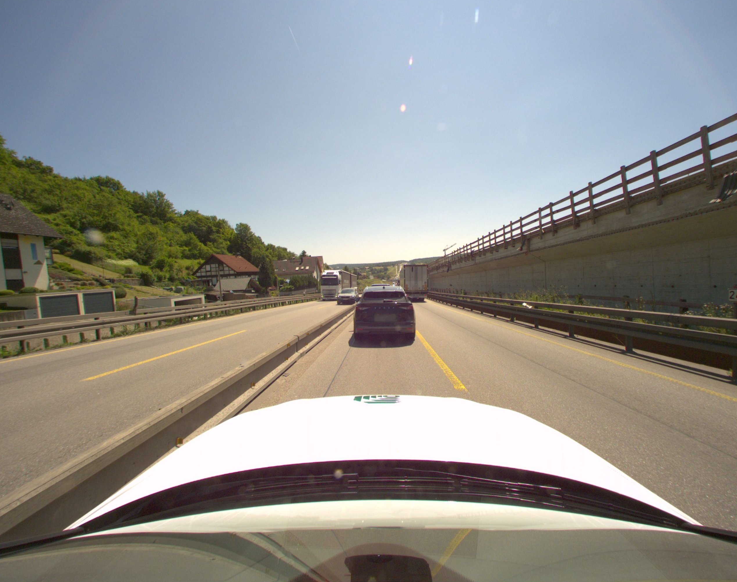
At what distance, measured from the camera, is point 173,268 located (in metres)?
62.2

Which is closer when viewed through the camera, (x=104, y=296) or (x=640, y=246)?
(x=640, y=246)

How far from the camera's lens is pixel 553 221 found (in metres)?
14.0

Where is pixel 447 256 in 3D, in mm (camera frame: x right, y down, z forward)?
(10497, -4549, 37186)

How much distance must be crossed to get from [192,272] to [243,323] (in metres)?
55.6

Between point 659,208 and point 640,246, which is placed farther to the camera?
point 640,246

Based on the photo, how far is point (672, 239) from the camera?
9290 millimetres

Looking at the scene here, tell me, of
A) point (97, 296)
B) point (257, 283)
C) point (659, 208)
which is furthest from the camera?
point (257, 283)

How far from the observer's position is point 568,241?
13.3 m

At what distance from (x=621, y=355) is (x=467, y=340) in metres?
3.29

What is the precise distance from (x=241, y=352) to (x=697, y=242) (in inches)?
552

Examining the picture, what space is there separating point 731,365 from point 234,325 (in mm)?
14636

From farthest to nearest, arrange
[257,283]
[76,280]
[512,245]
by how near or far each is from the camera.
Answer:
[257,283], [76,280], [512,245]

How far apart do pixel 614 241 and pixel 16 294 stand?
4494 centimetres

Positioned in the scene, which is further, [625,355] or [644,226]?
[644,226]

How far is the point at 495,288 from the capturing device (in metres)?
25.0

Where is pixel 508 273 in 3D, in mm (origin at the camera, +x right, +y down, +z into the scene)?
(11069, -1374, 22078)

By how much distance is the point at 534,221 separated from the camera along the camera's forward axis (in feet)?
52.0

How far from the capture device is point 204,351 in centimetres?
750

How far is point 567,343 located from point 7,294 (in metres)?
41.3

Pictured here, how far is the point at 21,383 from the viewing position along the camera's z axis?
5.03 meters

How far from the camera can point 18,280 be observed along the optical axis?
91.8ft

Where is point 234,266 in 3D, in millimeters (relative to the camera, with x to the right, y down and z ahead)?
(-28522, -5220, 60743)
